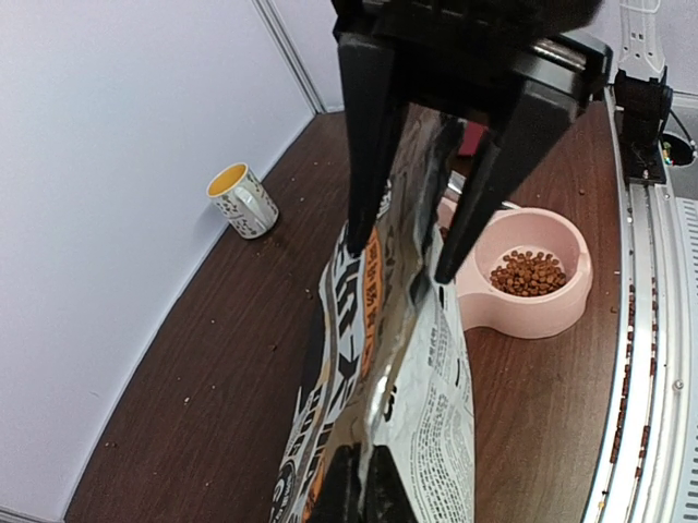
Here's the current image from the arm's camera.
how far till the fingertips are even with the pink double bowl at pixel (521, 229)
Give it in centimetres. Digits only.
34.5
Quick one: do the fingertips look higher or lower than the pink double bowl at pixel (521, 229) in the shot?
lower
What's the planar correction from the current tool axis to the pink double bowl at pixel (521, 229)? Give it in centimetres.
19.6 right, 3.7 down
